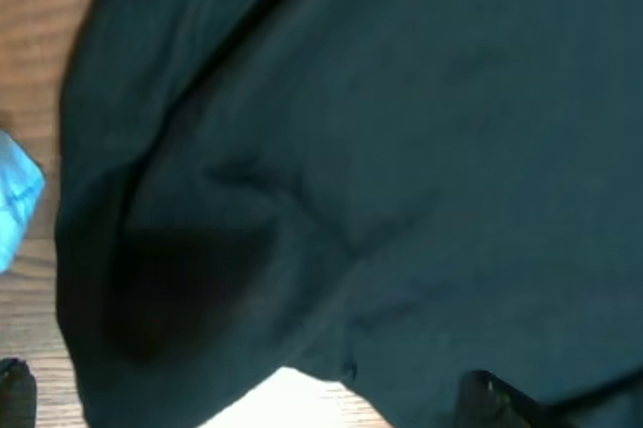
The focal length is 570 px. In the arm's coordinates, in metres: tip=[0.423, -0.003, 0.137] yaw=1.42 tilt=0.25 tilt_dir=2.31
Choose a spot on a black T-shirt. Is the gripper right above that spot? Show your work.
Black T-shirt: pixel (432, 96)
Where the gripper would land: (191, 184)
Offset right in the picture ≈ 0.101 m
Offset up in the picture ≈ 0.036 m
Picture right, in the arm's axes = (cos(yaw), sin(yaw)) = (cos(1.42), sin(1.42)) = (0.150, 0.989)
Picture up, in the arm's axes = (-sin(yaw), cos(yaw)) = (-0.989, 0.150)
Move = offset right · picture right + offset up · picture up = 0.101 · (0.150, 0.989) + 0.036 · (-0.989, 0.150) = (-0.020, 0.105) m
New position = tip + move = (0.423, -0.003) + (-0.020, 0.105) = (0.403, 0.102) m
Length of the move = √((-0.020)² + 0.105²) = 0.107 m
Lined up (within 0.02 m)? 0.107 ≥ 0.02, so no
